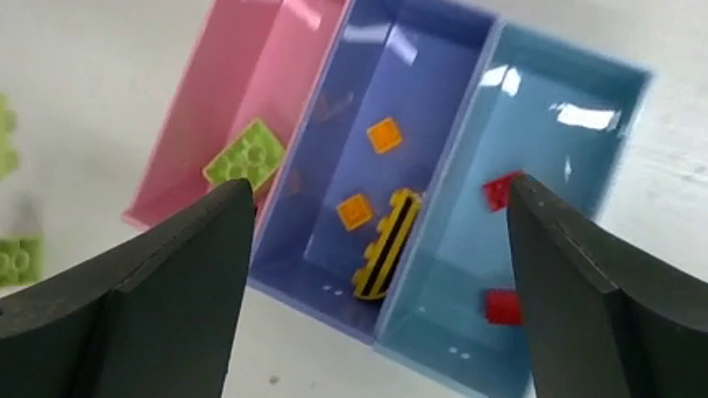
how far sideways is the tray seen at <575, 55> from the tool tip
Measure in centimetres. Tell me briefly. Approximately 8.9cm to the right.
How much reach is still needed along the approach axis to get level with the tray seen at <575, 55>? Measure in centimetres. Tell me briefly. I'd say 13.7cm.
